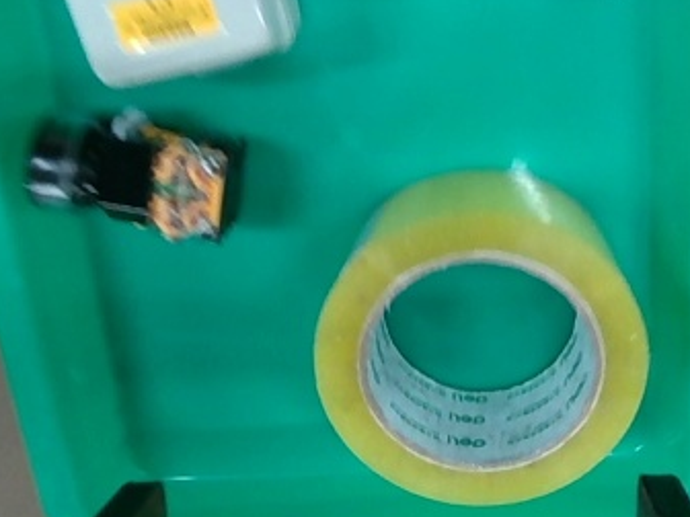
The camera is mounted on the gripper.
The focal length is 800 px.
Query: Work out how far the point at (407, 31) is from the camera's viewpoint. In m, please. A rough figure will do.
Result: Somewhere near 0.27 m.
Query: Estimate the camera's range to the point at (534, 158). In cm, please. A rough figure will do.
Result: Roughly 28 cm.
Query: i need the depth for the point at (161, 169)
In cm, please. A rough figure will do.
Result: It's about 28 cm away.
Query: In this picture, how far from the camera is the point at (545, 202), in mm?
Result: I'd say 265 mm.
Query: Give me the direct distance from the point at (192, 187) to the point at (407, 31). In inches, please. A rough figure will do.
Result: They're about 4 in apart.
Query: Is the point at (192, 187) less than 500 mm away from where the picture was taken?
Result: Yes
